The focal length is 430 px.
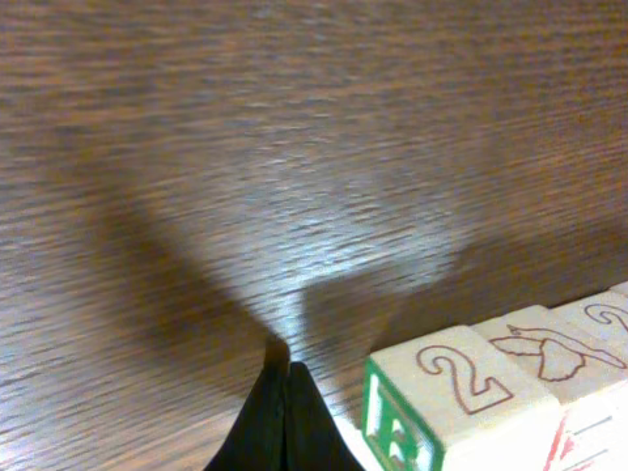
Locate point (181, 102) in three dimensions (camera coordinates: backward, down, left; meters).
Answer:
(-0.066, -0.021, 0.021)

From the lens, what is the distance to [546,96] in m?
0.099

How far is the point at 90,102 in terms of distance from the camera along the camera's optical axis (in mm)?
61

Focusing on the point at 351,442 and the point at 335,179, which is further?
the point at 351,442

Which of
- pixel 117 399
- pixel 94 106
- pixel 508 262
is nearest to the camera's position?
pixel 94 106

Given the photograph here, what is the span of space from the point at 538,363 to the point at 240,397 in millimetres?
72

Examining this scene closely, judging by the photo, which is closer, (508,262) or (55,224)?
(55,224)

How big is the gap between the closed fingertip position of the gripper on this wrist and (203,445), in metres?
0.024

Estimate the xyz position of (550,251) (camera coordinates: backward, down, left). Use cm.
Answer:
(-12.3, 0.5, -6.6)

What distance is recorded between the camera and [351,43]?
0.075 m

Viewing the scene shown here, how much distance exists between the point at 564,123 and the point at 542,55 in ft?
0.065

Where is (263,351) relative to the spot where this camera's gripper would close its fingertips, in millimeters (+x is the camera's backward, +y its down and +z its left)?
(2, -8, 4)

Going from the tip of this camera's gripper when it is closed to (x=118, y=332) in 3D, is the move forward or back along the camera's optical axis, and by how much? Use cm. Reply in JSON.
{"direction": "back", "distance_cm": 1.9}

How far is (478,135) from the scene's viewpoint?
9.5 centimetres

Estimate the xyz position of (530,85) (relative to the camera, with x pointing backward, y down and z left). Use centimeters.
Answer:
(-9.6, -3.3, -4.7)

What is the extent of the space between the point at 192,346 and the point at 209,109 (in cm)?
4.6

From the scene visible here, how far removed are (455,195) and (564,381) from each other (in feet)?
0.163

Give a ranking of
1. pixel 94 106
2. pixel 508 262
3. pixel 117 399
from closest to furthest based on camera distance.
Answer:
1. pixel 94 106
2. pixel 117 399
3. pixel 508 262

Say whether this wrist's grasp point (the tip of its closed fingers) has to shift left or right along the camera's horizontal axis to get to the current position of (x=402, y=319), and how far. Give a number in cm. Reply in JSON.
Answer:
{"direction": "right", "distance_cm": 2.9}

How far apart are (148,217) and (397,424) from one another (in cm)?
7.0

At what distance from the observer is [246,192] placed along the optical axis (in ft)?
0.251

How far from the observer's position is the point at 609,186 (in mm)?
122

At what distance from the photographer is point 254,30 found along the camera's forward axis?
0.219 ft

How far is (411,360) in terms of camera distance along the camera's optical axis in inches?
4.06

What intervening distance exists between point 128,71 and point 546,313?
4.84 inches

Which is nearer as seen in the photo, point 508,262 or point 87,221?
point 87,221

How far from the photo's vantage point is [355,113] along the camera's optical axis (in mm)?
80
